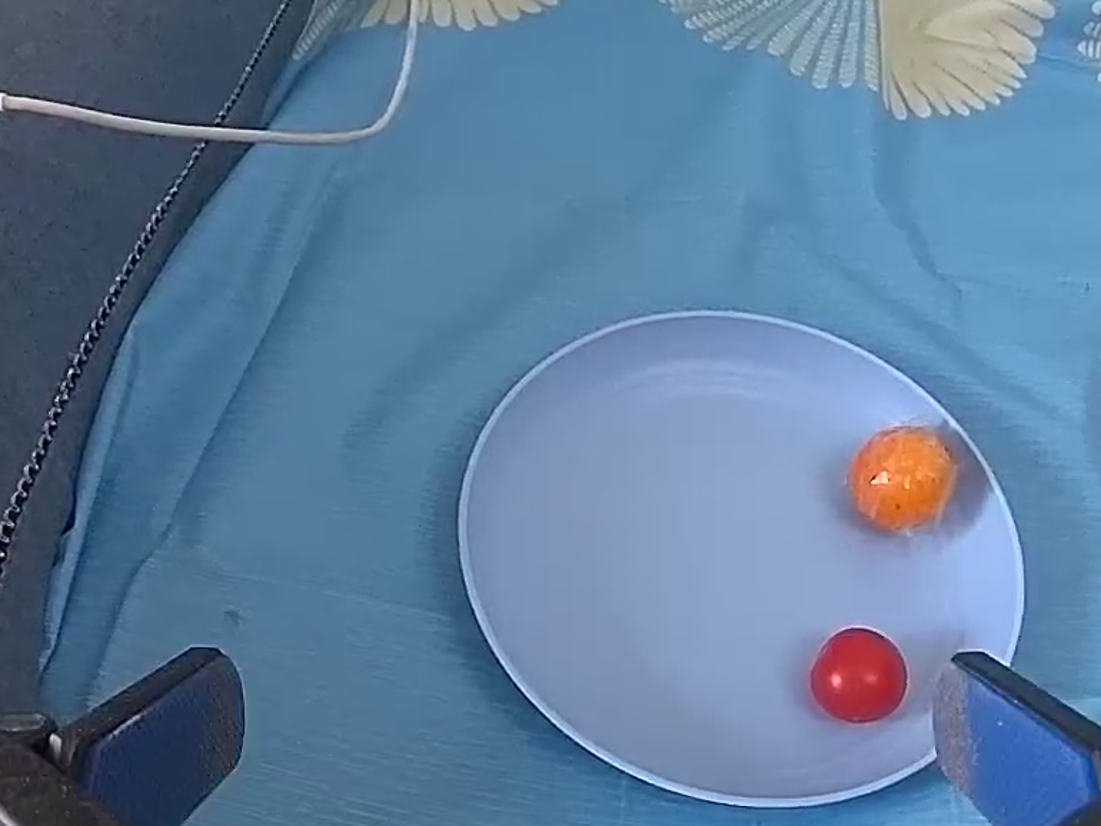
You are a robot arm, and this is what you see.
Going by the photo, to move the orange fruit seen at (907, 470) to where the pale blue plate seen at (661, 535) is, would you go right or left? Return JSON.
Answer:
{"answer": "left"}
Looking at the gripper camera image, is the orange fruit seen at (907, 470) narrower than 2 cm? Return JSON.
Answer:
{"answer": false}
